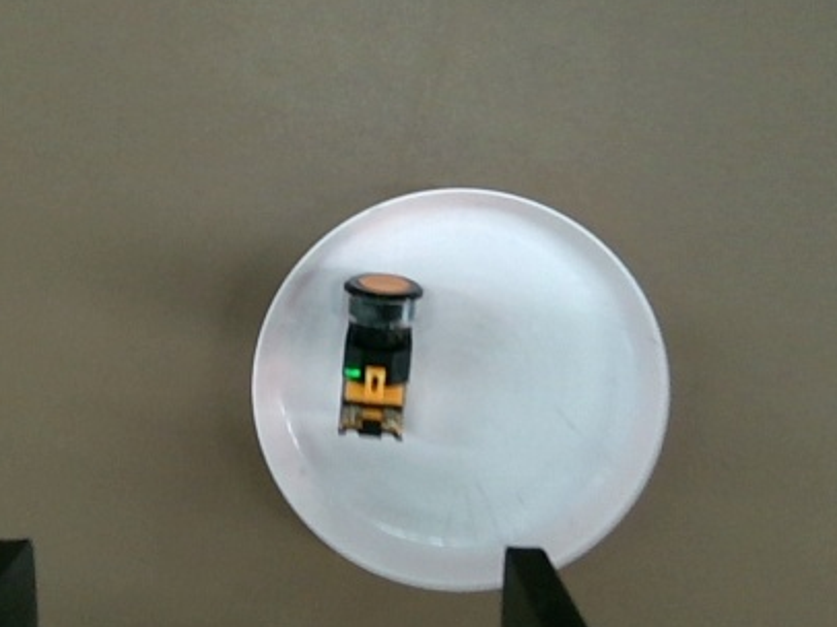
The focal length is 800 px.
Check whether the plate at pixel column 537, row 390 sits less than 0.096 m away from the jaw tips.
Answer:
no
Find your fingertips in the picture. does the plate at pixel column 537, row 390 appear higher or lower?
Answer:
higher
